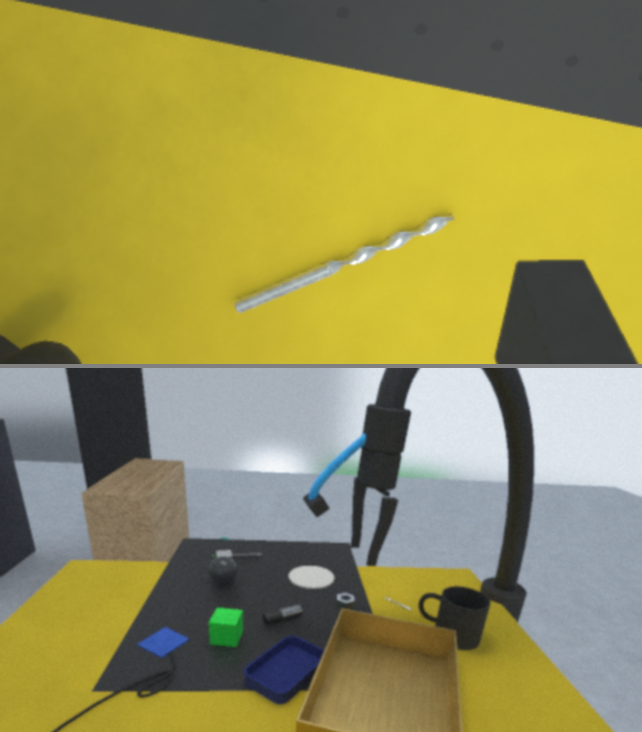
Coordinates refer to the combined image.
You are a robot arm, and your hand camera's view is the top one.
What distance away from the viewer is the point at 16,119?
25.3cm

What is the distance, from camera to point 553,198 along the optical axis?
282 mm

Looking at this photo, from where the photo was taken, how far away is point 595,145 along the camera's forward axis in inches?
10.76

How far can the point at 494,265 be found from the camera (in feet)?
0.965

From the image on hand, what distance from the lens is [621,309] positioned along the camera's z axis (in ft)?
1.010
